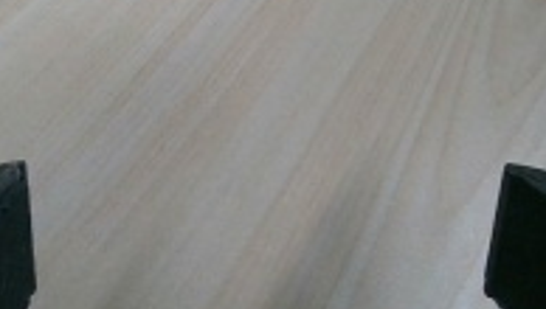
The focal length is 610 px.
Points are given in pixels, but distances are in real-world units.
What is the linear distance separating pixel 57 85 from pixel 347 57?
77 mm

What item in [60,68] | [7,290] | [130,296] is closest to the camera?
[7,290]

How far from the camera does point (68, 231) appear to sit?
0.13m

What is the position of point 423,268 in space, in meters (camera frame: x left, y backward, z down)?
(-0.035, -0.147, 0.027)

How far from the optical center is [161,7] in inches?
6.46

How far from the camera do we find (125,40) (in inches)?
6.19

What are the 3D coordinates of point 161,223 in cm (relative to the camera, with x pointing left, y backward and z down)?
(2.6, -13.7, 1.6)

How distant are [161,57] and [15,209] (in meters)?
0.08

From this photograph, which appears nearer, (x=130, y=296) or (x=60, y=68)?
(x=130, y=296)

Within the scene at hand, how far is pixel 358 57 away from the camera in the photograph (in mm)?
171

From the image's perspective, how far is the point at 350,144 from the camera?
0.16 m

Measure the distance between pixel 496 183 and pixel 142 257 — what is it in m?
0.09

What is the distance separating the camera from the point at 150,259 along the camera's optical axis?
0.437 feet

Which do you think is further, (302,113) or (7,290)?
(302,113)

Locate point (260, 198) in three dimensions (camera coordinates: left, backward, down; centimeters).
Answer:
(0.3, -14.6, 1.0)

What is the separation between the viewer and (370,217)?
15.0cm

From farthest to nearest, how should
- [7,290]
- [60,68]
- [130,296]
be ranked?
[60,68] > [130,296] > [7,290]

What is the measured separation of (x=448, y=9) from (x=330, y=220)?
0.08 m

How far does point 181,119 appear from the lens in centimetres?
15.0

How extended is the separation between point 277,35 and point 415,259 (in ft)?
0.23

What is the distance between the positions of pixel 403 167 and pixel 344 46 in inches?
1.49

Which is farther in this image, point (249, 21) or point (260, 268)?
point (249, 21)

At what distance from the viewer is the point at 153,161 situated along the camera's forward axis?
144mm
